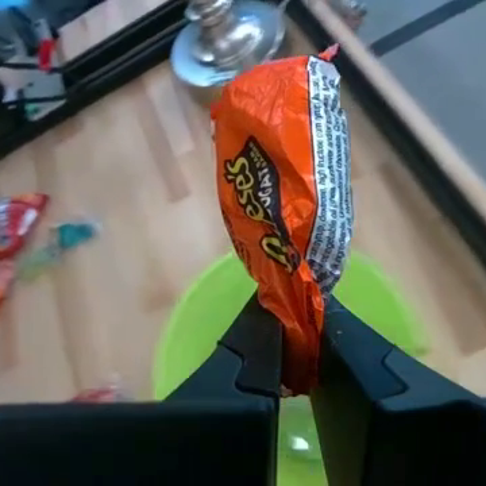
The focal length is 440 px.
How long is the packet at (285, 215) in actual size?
Roughly 7.0 centimeters.
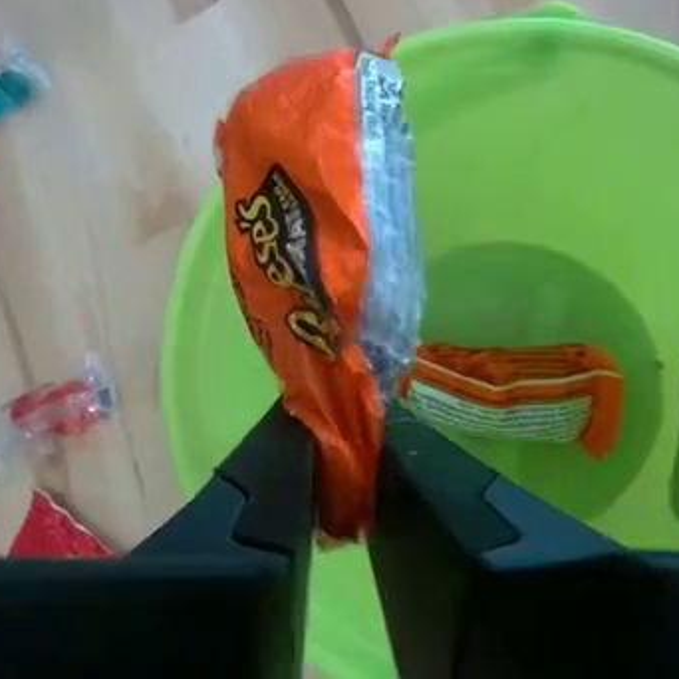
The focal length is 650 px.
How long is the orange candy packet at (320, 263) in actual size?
Roughly 6.5 centimeters.
